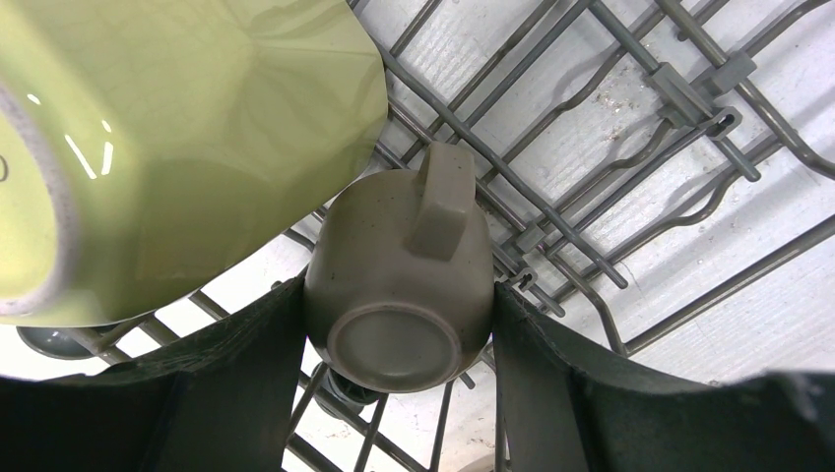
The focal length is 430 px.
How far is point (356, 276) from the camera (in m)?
0.11
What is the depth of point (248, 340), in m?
0.09
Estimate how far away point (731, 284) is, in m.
0.17
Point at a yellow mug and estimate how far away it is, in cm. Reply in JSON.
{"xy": [177, 147], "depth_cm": 7.0}
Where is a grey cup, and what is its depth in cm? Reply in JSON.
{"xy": [394, 265], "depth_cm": 11.2}
